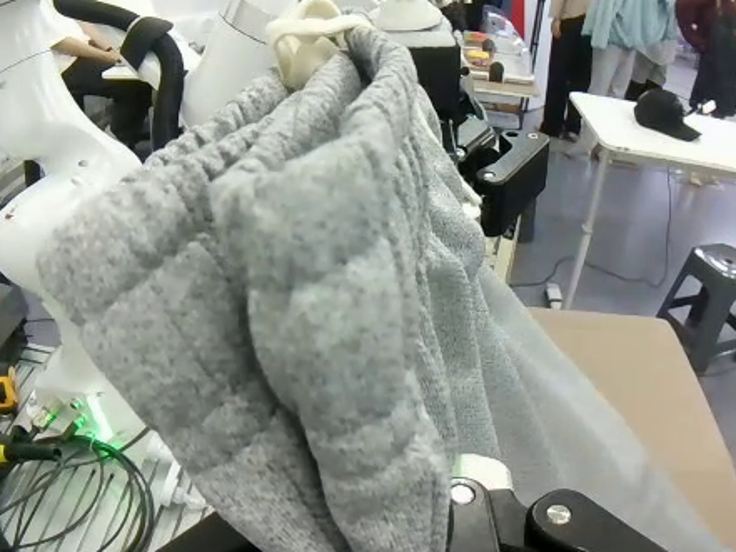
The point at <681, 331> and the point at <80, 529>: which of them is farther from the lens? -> point at <681, 331>
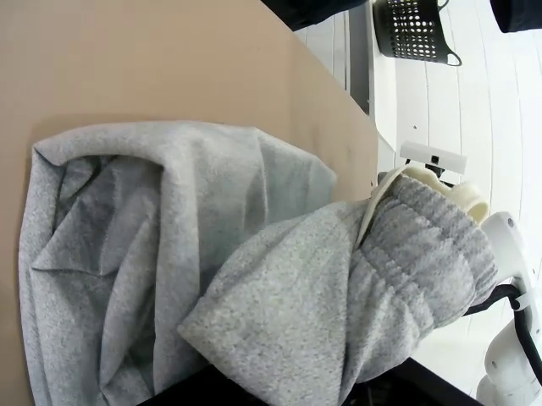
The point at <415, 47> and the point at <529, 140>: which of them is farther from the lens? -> point at <529, 140>
